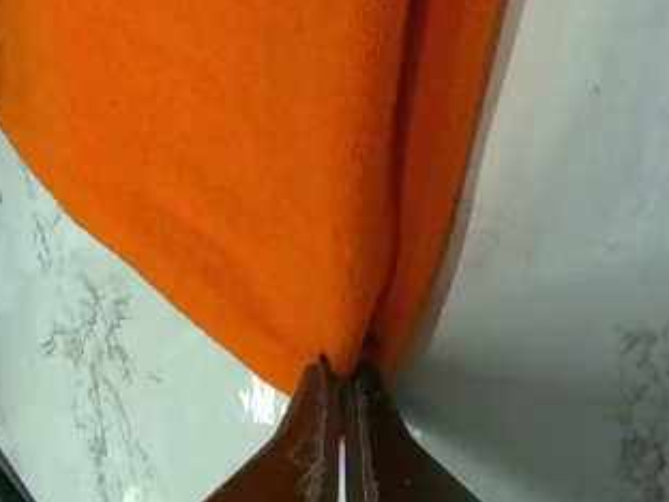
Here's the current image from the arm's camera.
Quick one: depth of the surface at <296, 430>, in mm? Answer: 110 mm.
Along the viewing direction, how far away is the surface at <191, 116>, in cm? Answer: 15.9 cm.
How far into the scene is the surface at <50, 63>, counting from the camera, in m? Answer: 0.198 m.
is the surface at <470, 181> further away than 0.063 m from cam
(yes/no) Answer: Yes.
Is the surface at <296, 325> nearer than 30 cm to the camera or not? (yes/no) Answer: Yes.
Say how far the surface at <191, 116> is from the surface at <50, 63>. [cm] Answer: 5.9 cm.
